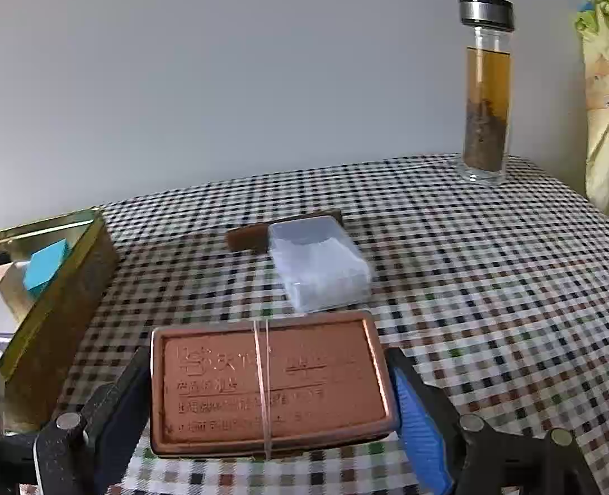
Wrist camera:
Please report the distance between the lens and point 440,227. Around 279 millimeters.
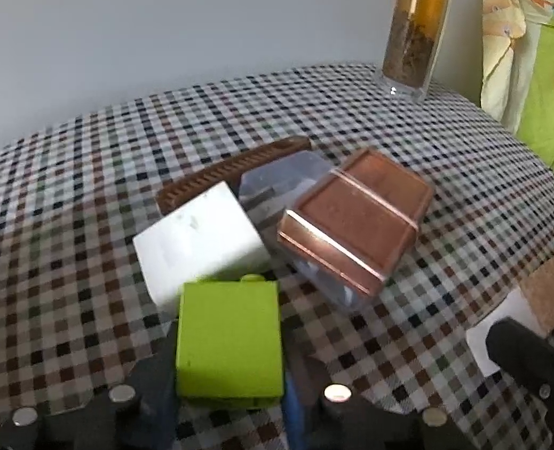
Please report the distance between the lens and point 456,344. Around 128 millimeters.
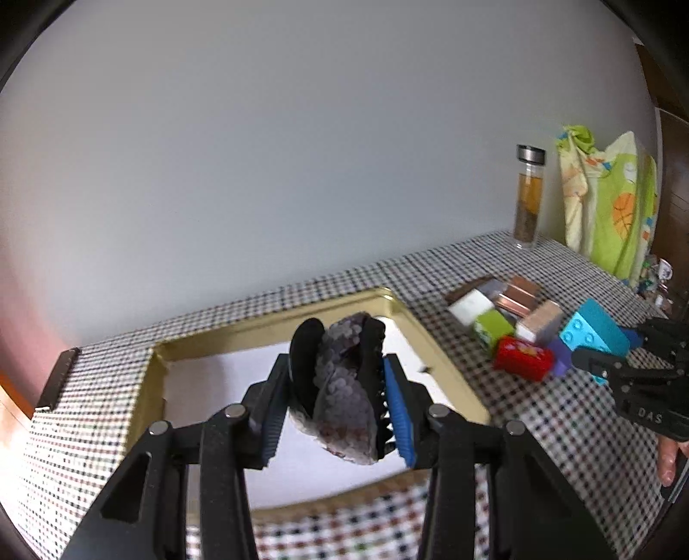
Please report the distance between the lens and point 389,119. Around 336 millimeters.
